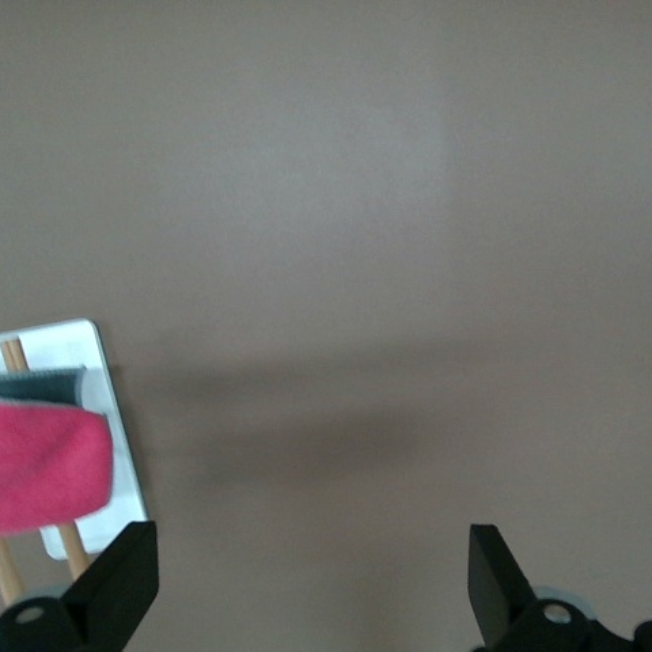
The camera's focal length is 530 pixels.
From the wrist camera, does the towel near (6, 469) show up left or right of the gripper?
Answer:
left
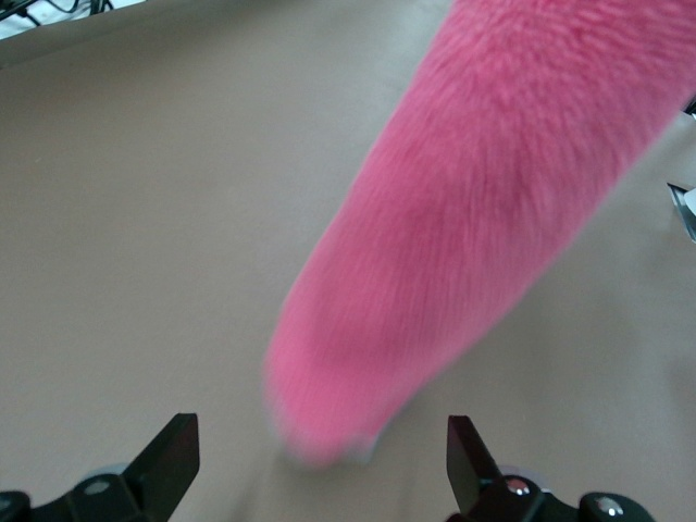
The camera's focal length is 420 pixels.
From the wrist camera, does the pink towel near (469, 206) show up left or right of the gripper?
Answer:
right
